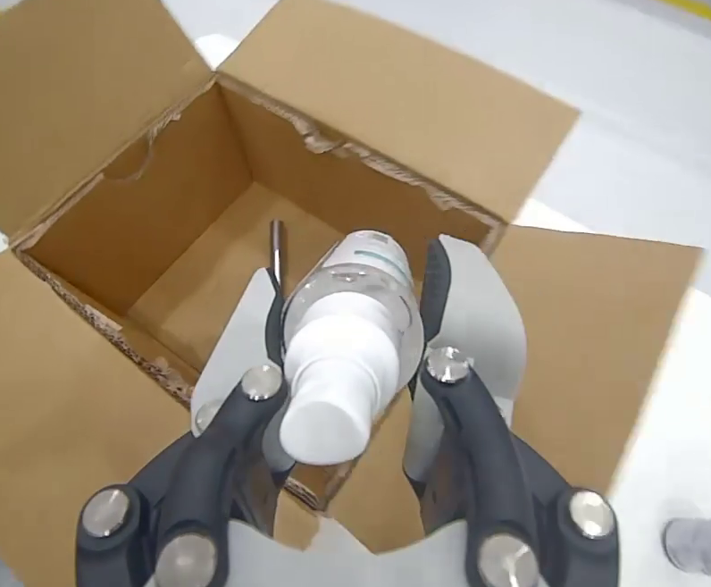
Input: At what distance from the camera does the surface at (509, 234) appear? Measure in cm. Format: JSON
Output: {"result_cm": 30.6}
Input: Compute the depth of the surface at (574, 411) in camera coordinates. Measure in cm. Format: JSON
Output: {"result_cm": 22.5}
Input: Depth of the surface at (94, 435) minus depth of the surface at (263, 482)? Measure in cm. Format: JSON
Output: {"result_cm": 17.6}
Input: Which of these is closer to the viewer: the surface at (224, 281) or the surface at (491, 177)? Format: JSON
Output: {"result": "surface at (491, 177)"}
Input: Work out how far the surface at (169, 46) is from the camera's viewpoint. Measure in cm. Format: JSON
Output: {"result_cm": 36.1}
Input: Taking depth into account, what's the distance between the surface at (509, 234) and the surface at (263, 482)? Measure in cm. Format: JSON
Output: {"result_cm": 26.6}
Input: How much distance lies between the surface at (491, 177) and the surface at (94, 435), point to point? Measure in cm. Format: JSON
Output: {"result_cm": 31.3}
